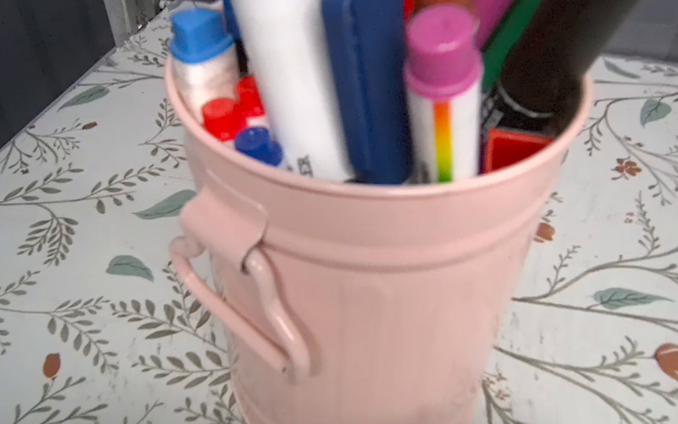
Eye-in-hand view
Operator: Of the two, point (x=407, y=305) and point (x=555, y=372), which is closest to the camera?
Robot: point (x=407, y=305)
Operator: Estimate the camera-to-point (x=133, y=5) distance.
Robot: about 18.1 in
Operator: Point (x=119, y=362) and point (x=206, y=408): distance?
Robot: about 1.5 in
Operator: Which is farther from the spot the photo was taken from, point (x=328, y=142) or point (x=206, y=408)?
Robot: point (x=206, y=408)
